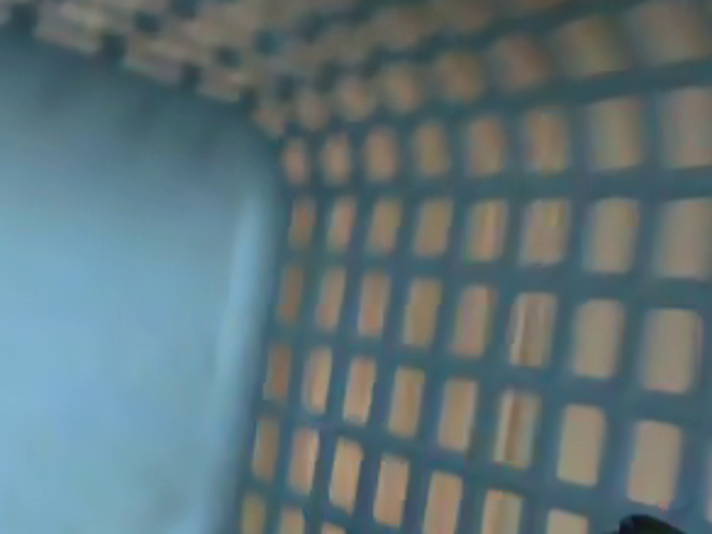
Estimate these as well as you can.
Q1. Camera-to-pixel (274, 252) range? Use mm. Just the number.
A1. 363

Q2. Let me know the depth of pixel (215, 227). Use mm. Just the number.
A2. 353

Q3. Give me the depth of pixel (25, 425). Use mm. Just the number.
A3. 295

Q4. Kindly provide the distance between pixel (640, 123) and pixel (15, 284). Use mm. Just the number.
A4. 225

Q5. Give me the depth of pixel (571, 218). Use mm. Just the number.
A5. 282

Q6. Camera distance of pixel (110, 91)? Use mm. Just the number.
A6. 309

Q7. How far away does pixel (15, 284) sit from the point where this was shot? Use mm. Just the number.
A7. 288

